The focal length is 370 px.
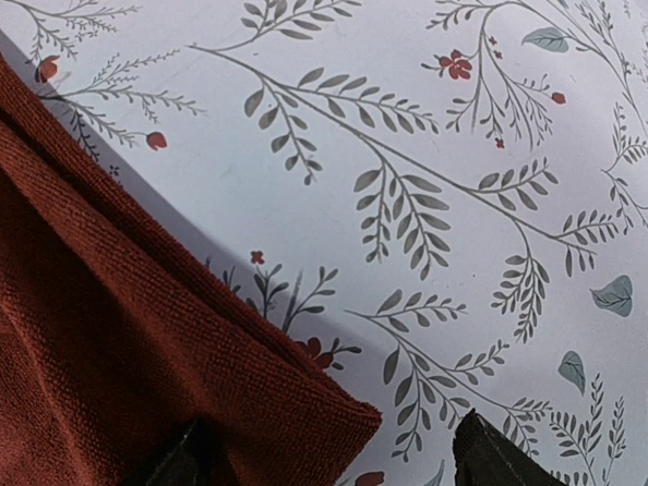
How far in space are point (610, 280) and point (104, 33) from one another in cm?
22.0

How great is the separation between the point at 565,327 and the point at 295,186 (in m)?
0.11

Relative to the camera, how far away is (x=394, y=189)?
0.368 feet

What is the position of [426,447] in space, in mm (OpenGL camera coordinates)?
(34, -67, -107)

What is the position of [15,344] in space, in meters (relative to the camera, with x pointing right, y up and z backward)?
(-0.089, -0.029, -0.079)

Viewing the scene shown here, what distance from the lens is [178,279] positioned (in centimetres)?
9.0

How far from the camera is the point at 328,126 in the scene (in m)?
0.11

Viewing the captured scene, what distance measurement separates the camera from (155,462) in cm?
6.7

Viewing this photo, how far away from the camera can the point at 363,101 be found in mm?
113

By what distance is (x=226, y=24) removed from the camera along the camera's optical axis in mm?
109

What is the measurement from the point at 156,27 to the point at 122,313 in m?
0.10

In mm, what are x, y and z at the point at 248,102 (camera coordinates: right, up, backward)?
(-23, 43, -108)

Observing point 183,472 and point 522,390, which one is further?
point 522,390

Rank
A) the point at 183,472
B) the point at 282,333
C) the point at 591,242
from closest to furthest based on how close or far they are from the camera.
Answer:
the point at 183,472
the point at 282,333
the point at 591,242

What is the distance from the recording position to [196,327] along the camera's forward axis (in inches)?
3.33

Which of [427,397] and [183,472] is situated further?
[427,397]

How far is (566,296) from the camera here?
11.9 centimetres

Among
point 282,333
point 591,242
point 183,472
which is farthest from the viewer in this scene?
point 591,242

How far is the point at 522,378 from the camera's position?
0.374ft

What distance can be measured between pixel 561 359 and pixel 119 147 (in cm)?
17.1

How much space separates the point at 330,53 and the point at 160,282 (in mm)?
89

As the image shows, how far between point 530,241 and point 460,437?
0.07m

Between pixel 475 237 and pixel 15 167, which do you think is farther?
pixel 475 237
